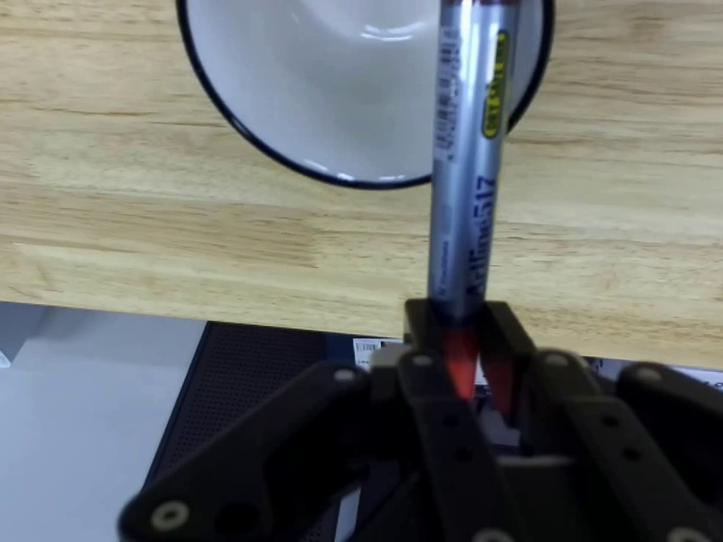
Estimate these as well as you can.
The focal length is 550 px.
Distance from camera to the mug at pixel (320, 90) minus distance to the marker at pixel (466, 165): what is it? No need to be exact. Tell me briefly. 2 inches behind.
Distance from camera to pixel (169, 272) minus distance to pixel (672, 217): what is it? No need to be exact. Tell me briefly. 4 inches behind.
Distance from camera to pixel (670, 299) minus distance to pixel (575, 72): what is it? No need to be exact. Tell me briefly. 4 inches behind.
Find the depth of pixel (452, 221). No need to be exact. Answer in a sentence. It's about 6 inches away.
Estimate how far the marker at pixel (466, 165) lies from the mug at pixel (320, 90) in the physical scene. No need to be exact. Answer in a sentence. That's roughly 3 inches.
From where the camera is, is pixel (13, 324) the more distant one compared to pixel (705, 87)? Yes
